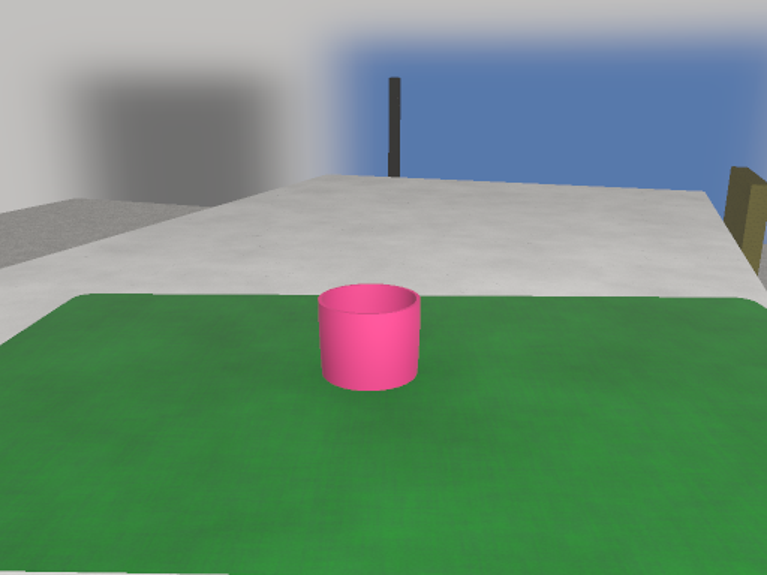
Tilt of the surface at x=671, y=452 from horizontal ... 0 deg
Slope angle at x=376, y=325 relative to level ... 90 deg
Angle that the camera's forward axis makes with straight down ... 73 deg
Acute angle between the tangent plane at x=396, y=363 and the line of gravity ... 2 deg
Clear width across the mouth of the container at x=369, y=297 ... 0.043 m
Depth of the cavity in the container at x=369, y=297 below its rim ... 0.031 m
